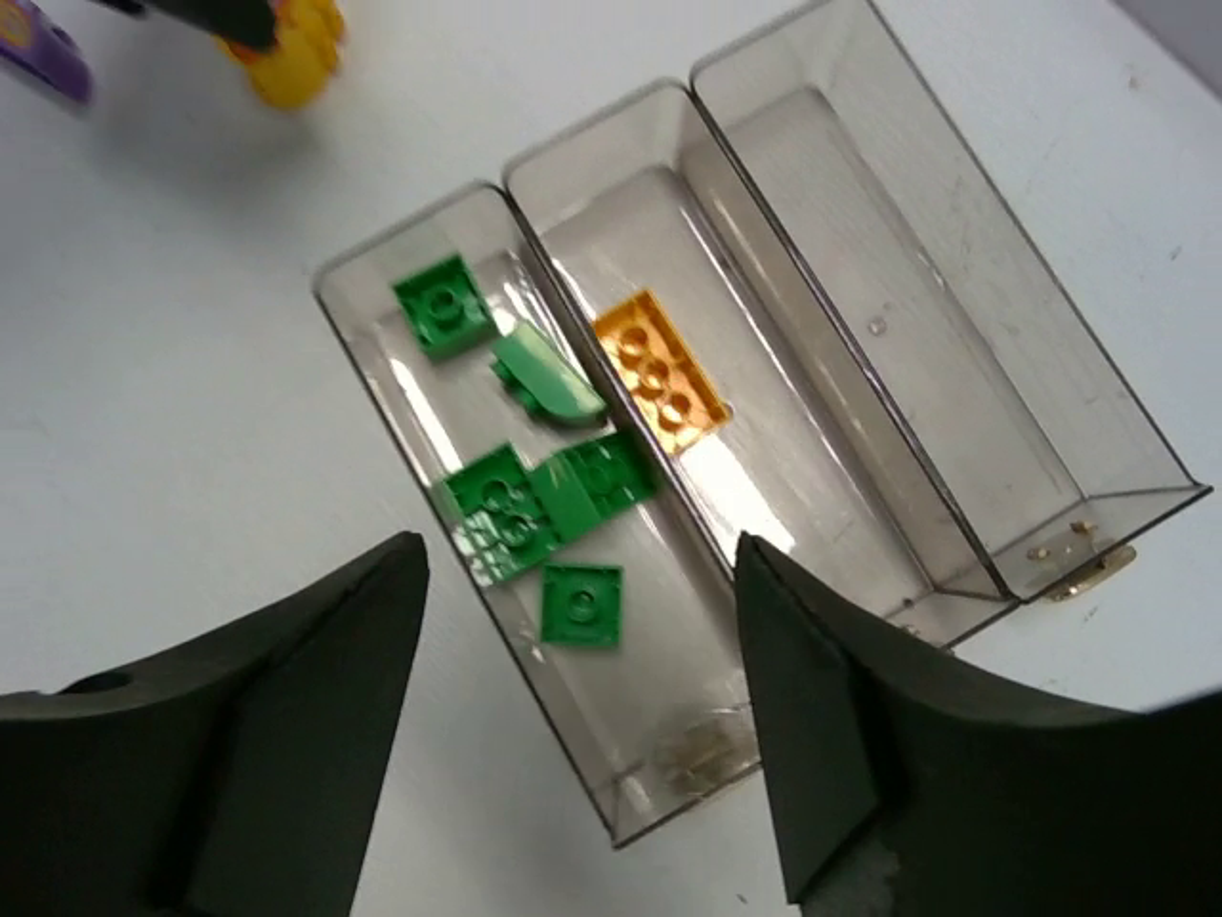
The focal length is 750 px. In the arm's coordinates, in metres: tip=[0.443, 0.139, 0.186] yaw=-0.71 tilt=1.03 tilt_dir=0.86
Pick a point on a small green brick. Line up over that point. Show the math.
Small green brick: at (583, 597)
Going straight down, the gripper lands at: (595, 566)
Error right in the image: about -0.004 m
Error up in the image: about -0.012 m
Image right, in the arm's axes = (cos(yaw), sin(yaw)) = (cos(-0.71), sin(-0.71)) = (0.758, -0.652)
Image up, in the arm's axes = (-sin(yaw), cos(yaw)) = (0.652, 0.758)
Move = error right * image right + error up * image up = -0.004 * (0.758, -0.652) + (-0.012) * (0.652, 0.758) = (-0.011, -0.006) m
Target = tip + move = (0.443, 0.139) + (-0.011, -0.006) = (0.432, 0.133) m
Length of the move = sqrt((-0.011)^2 + (-0.006)^2) = 0.013 m
Lined up before moving (within 0.02 m)? 0.013 < 0.02, so yes
